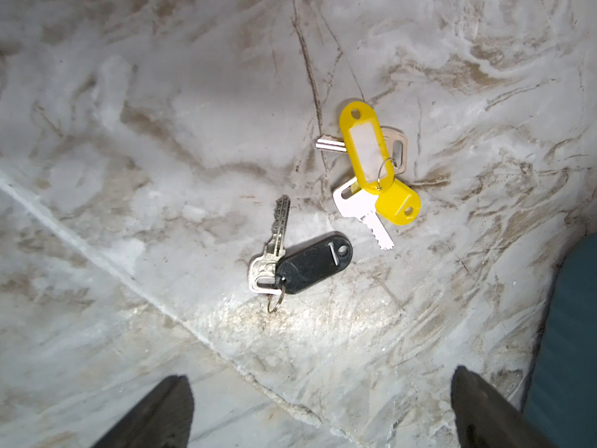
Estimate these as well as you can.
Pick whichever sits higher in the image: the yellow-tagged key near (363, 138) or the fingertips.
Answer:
The yellow-tagged key near (363, 138) is higher in the image.
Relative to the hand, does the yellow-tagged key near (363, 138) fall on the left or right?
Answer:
right
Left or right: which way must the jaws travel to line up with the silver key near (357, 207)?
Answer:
I'd say right.
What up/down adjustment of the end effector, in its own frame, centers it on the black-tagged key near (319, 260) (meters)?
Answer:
It's 0.02 m down in the gripper's frame.
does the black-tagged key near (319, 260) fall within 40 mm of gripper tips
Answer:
Nope
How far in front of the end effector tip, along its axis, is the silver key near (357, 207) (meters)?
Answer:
0.10 m.
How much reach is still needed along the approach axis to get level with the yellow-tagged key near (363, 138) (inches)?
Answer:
Roughly 4 in ahead of the tips.
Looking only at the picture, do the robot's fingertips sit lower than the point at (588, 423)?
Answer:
Nope.
